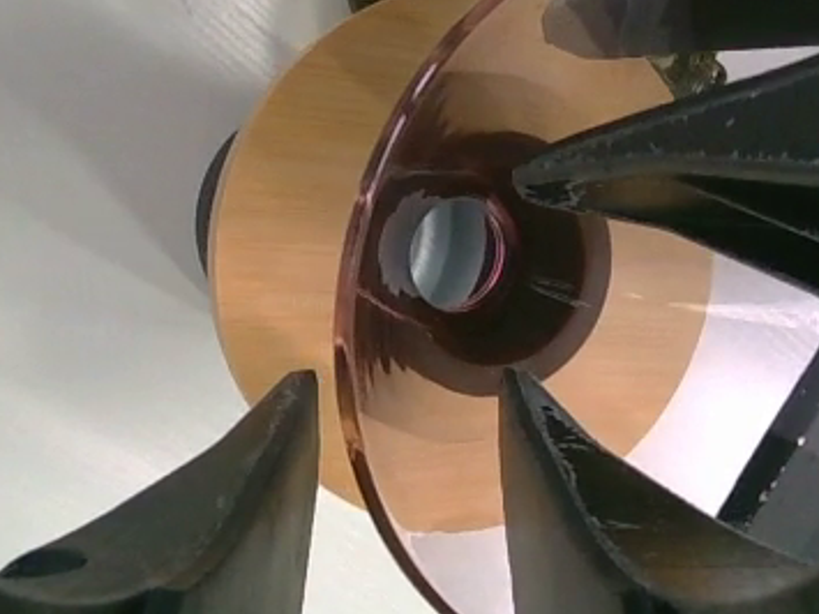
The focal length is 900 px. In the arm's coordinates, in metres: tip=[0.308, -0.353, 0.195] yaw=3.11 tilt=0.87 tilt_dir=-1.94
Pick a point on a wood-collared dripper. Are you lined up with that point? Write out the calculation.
Wood-collared dripper: pixel (277, 227)
Going straight down, the gripper lands at: (228, 294)
Offset right in the picture ≈ -0.013 m, after correcting for the viewing angle (in raw pixels, the point is right of the landing spot)
Offset up in the picture ≈ 0.026 m
Picture right, in the arm's axes = (cos(yaw), sin(yaw)) = (cos(3.11), sin(3.11)) = (-1.000, 0.032)
Picture up, in the arm's axes = (-sin(yaw), cos(yaw)) = (-0.032, -1.000)
Move = offset right · picture right + offset up · picture up = -0.013 · (-1.000, 0.032) + 0.026 · (-0.032, -1.000) = (0.012, -0.026) m
Goal = tip + move = (0.308, -0.353) + (0.012, -0.026) = (0.320, -0.379) m
Length of the move = √(0.012² + (-0.026)²) = 0.029 m
Lined up (within 0.02 m)? 0.029 ≥ 0.02, so no
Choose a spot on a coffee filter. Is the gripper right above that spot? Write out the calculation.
Coffee filter: pixel (688, 342)
Going straight down, the gripper lands at: (228, 294)
Offset right in the picture ≈ 0.083 m
Offset up in the picture ≈ -0.002 m
Picture right, in the arm's axes = (cos(yaw), sin(yaw)) = (cos(3.11), sin(3.11)) = (-1.000, 0.032)
Picture up, in the arm's axes = (-sin(yaw), cos(yaw)) = (-0.032, -1.000)
Move = offset right · picture right + offset up · picture up = 0.083 · (-1.000, 0.032) + (-0.002) · (-0.032, -1.000) = (-0.083, 0.005) m
Goal = tip + move = (0.308, -0.353) + (-0.083, 0.005) = (0.225, -0.348) m
Length of the move = √((-0.083)² + 0.005²) = 0.083 m
Lined up (within 0.02 m)? 0.083 ≥ 0.02, so no
